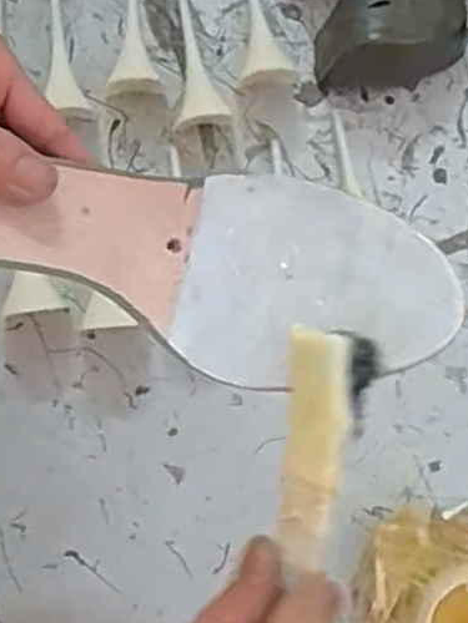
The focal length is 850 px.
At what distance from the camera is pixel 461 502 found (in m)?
0.551

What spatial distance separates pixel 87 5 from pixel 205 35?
3.71 inches

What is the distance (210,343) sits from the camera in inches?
12.92

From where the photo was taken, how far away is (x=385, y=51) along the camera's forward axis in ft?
1.932

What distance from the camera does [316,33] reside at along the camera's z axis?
0.649 m

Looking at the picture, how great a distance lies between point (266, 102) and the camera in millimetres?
631

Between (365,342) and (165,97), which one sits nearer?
(365,342)

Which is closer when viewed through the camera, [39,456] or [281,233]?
[281,233]

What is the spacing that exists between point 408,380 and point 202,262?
269 mm

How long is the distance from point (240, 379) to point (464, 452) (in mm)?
293

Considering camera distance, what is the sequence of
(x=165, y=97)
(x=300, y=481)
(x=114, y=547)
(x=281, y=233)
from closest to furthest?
(x=300, y=481) → (x=281, y=233) → (x=114, y=547) → (x=165, y=97)

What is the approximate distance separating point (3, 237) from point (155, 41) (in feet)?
1.184

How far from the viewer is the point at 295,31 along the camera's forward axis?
646 mm

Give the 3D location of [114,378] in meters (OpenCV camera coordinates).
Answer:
(-0.080, 0.044, 0.559)

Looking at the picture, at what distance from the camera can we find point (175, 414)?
556 millimetres

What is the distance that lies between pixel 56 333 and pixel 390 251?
0.310 metres

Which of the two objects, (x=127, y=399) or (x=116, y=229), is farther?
(x=127, y=399)

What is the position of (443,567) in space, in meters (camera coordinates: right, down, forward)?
(0.123, 0.151, 0.513)

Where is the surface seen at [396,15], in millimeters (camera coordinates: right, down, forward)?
(111, -204, 586)

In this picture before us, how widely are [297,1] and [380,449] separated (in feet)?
1.126

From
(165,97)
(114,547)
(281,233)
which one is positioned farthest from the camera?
(165,97)

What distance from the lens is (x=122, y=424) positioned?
0.552m

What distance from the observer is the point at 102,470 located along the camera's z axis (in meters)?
0.543
